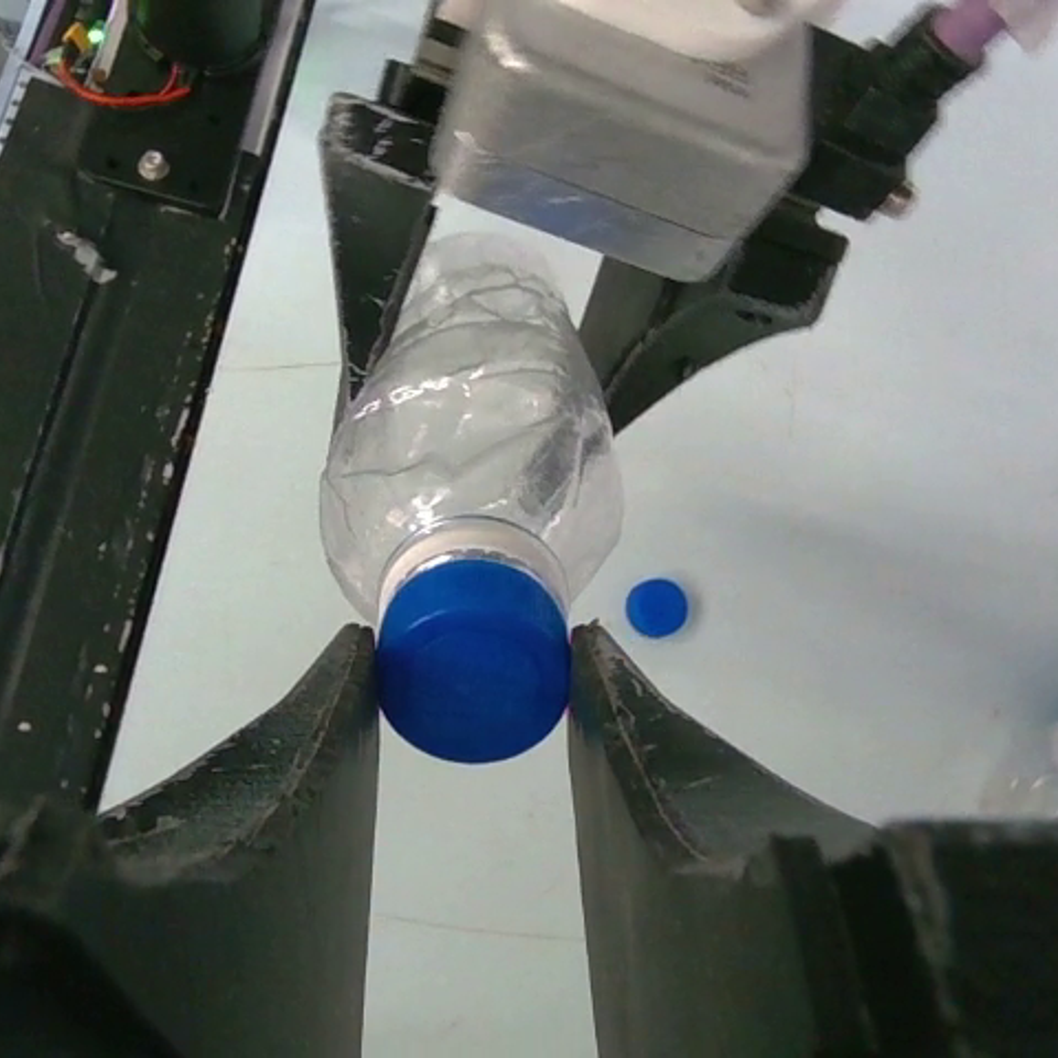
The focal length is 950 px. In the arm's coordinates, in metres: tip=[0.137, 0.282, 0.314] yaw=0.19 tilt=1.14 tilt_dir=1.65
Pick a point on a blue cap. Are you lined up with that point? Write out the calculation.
Blue cap: at (472, 657)
Going straight down, the gripper lands at: (475, 644)
Gap right in the image ≈ -0.002 m
Gap up in the image ≈ -0.004 m
Image right, in the arm's axes = (cos(yaw), sin(yaw)) = (cos(0.19), sin(0.19)) = (0.982, 0.189)
Image up, in the arm's axes = (-sin(yaw), cos(yaw)) = (-0.189, 0.982)
Move = gap right * image right + gap up * image up = -0.002 * (0.982, 0.189) + (-0.004) * (-0.189, 0.982) = (-0.001, -0.004) m
Target = tip + move = (0.137, 0.282) + (-0.001, -0.004) = (0.136, 0.278) m
Length of the move = sqrt((-0.001)^2 + (-0.004)^2) = 0.004 m
Lined up (within 0.02 m)? 0.004 < 0.02, so yes
